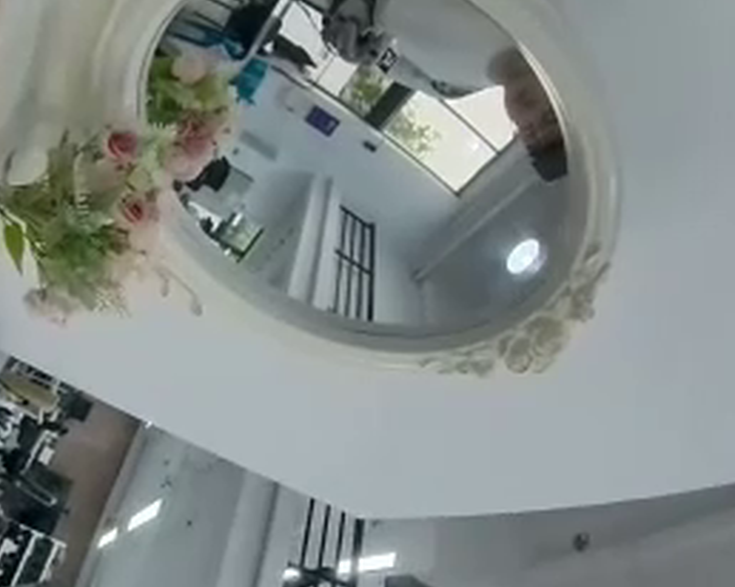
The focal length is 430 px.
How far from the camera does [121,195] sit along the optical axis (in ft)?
1.060

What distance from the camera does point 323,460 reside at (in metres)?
1.000

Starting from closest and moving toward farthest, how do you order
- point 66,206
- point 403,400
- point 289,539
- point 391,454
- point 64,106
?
1. point 66,206
2. point 64,106
3. point 403,400
4. point 391,454
5. point 289,539

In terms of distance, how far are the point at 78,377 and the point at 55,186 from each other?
2.300ft

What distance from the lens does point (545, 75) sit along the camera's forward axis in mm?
418

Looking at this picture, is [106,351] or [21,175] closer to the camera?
[21,175]

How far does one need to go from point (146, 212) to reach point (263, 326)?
308 millimetres

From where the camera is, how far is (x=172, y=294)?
588 mm

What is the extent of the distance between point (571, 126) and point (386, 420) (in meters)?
0.572

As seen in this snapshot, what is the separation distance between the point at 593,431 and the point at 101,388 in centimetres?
106.9

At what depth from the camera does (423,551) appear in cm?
421.7

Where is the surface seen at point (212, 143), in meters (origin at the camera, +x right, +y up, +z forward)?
(-0.208, 0.220, 0.583)

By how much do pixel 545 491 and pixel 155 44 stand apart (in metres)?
1.209

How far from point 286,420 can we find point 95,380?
458 mm

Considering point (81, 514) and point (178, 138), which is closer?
point (178, 138)

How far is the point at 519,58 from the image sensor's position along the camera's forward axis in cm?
42.4

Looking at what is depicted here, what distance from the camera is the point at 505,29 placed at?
15.63 inches

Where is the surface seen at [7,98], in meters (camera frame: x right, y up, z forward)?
(-0.332, 0.217, 0.320)

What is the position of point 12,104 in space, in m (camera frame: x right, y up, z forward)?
(-0.339, 0.217, 0.335)

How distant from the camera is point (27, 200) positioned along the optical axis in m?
0.323

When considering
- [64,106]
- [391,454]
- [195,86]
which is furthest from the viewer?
[391,454]

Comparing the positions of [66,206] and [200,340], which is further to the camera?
[200,340]

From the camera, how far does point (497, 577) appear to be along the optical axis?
13.411ft
